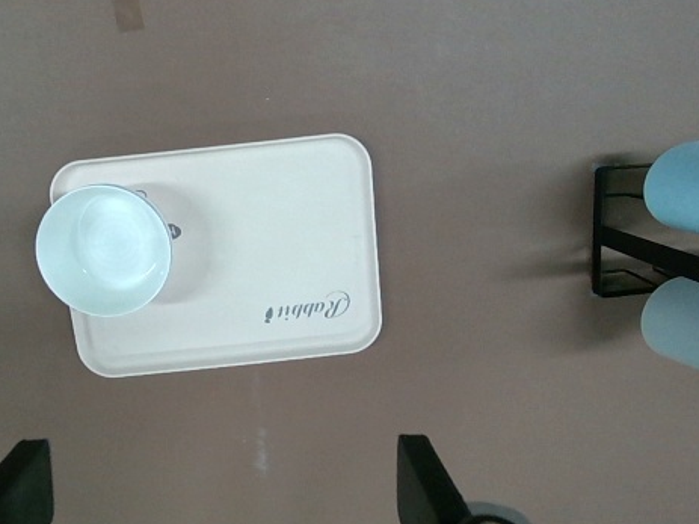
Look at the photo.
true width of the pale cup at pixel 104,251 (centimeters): 11.9
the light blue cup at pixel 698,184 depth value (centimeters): 43.3
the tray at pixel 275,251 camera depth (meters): 0.577
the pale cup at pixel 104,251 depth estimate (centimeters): 55.4
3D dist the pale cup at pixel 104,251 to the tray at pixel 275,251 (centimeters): 16.4
